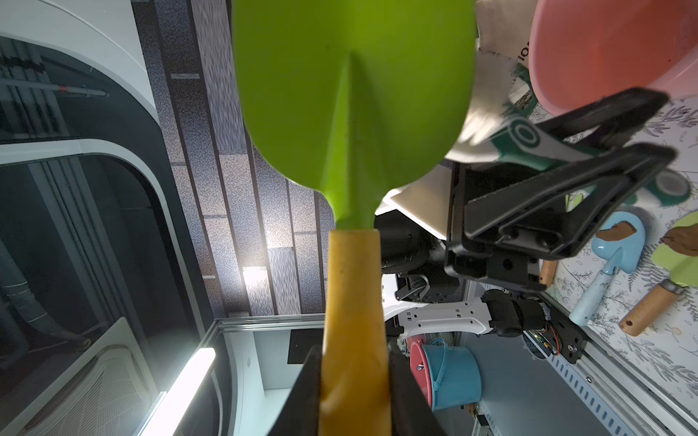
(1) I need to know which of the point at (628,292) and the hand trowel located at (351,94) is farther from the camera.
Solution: point at (628,292)
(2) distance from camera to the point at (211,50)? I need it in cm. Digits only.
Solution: 59.2
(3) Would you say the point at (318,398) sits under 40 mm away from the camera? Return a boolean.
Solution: False
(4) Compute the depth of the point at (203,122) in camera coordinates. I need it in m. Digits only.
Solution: 0.643
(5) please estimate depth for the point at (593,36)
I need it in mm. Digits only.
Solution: 314
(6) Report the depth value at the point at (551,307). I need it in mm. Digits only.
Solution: 518
